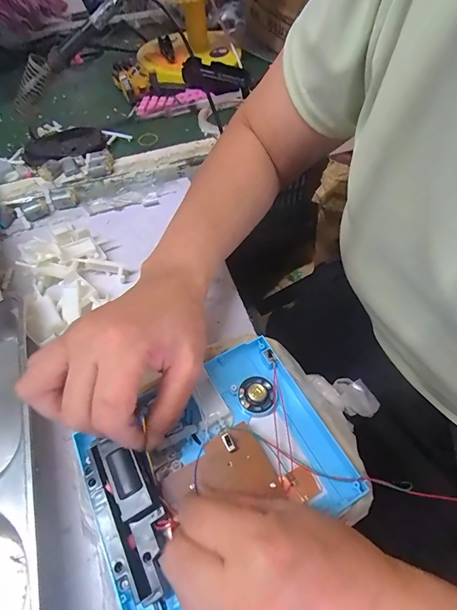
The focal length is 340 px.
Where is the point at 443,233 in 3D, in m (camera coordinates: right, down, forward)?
(0.120, -0.040, 0.191)

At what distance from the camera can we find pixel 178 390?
0.694 feet

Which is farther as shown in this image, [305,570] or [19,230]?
[19,230]

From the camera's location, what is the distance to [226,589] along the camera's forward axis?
0.149 m

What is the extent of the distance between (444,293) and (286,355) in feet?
0.419

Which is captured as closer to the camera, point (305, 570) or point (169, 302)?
point (305, 570)

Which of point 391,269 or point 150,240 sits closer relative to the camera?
point 391,269

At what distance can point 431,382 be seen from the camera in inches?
11.17

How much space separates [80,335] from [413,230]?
20.7 centimetres

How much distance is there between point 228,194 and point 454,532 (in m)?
0.359

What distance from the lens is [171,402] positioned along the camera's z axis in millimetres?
210

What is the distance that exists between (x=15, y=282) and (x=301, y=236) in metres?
0.892

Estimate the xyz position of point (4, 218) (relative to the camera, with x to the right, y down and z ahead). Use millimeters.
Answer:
(-279, -107, 425)

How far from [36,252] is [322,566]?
356 millimetres

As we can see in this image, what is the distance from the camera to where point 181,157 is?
0.475m

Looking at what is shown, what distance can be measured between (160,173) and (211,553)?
42.9cm

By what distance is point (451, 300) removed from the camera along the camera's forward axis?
0.199 m

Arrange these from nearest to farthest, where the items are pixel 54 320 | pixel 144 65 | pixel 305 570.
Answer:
pixel 305 570 → pixel 54 320 → pixel 144 65

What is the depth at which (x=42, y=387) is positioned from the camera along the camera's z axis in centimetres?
19.2

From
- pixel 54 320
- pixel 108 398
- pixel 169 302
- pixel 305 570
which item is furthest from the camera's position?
pixel 54 320

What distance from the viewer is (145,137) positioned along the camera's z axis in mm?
524

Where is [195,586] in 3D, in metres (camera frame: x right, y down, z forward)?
(-0.015, 0.128, 0.155)

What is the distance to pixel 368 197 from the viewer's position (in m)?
0.235
